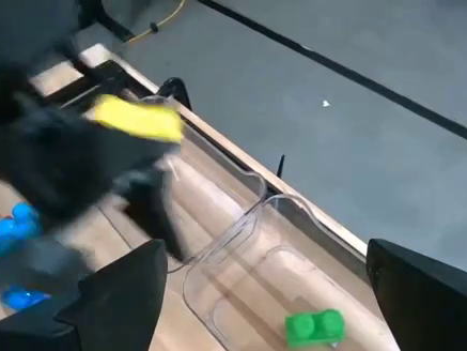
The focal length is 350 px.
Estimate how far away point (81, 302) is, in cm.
6.6
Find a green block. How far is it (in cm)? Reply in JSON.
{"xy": [313, 327], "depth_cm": 38.1}
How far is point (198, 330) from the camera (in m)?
0.425
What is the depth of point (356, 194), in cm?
157.1
